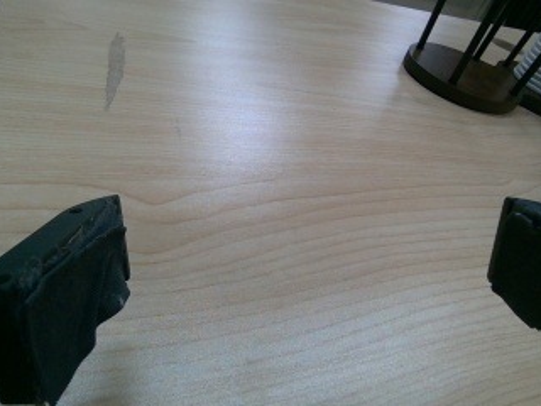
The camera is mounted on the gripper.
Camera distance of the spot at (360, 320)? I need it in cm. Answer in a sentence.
Measured from the camera, the spot at (360, 320) is 13.7 cm away.

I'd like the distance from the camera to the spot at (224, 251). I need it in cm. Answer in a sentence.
The z-distance from the camera to the spot at (224, 251) is 14.5 cm.

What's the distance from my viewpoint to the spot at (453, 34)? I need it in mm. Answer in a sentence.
The spot at (453, 34) is at a depth of 459 mm.

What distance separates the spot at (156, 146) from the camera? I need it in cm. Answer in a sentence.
The estimated depth of the spot at (156, 146) from the camera is 17.9 cm.

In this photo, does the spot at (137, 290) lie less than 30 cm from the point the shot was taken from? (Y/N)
Y

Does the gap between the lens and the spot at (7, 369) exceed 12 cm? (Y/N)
N

